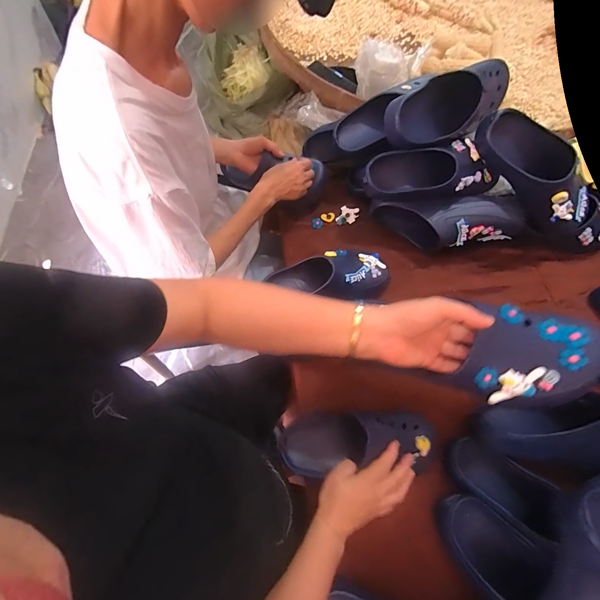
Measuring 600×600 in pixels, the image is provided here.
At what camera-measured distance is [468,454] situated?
0.523 m

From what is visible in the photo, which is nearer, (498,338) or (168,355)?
(498,338)

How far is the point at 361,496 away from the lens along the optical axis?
432 mm

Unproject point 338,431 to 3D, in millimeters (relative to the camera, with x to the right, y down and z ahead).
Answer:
(62, 213, 499)

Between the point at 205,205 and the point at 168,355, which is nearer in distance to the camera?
the point at 205,205

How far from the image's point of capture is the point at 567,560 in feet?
1.251

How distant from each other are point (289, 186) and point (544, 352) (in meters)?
0.484

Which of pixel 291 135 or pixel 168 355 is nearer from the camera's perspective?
pixel 291 135

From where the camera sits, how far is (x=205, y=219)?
0.627 meters

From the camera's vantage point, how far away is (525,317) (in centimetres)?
36.4

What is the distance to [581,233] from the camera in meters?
0.656

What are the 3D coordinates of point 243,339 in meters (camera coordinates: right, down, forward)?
(-0.066, 0.045, 0.355)

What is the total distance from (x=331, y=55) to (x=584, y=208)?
2.672 ft

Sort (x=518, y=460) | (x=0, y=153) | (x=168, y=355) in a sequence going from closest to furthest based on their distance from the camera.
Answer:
(x=518, y=460), (x=168, y=355), (x=0, y=153)

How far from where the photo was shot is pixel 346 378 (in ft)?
1.802

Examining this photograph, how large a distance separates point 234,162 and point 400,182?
355 mm

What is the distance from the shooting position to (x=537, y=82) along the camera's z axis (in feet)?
3.025

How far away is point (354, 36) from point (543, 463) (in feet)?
4.004

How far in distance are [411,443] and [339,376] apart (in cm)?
15.4

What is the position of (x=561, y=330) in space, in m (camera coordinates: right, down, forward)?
(0.293, 0.034, 0.345)

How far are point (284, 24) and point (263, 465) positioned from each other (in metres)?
1.237

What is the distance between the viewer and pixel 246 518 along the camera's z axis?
0.436 metres

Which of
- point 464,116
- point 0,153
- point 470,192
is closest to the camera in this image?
point 464,116
